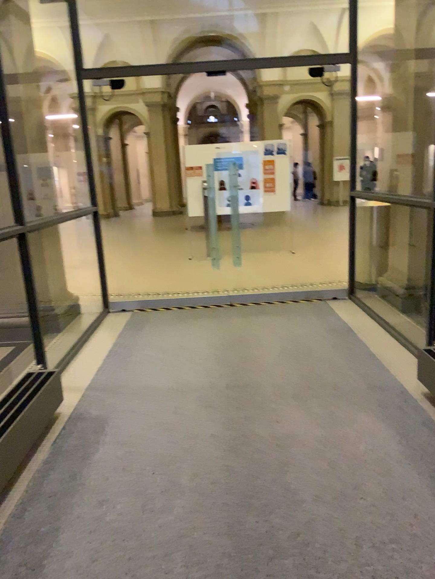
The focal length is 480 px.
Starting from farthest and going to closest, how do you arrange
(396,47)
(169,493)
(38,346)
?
(396,47)
(38,346)
(169,493)

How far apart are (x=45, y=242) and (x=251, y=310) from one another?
2176mm

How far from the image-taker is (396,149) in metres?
4.59

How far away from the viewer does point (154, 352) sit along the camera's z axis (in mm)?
3930

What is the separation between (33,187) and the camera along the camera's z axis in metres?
4.58

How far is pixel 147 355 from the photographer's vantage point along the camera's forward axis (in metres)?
3.89

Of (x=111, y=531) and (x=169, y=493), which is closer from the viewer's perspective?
(x=111, y=531)

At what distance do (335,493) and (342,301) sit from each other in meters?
2.97

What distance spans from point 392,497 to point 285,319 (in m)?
2.57

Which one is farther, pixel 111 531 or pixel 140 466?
pixel 140 466

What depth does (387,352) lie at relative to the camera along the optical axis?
3.65 metres

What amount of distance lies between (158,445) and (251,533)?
0.81m

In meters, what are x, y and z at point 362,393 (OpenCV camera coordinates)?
(0.92, 0.69, 3.02)

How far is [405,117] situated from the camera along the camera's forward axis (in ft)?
14.7

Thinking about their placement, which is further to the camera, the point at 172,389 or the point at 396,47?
the point at 396,47

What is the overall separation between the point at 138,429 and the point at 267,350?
4.68 ft

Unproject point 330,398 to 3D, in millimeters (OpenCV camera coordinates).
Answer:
(710, 715, 2986)

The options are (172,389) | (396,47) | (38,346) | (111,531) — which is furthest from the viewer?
(396,47)

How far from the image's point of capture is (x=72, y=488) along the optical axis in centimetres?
224

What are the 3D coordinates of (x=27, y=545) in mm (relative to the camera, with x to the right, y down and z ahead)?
(-744, 1030, 1887)

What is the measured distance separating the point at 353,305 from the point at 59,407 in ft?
9.72

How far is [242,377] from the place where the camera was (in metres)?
3.38

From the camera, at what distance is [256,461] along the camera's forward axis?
237cm
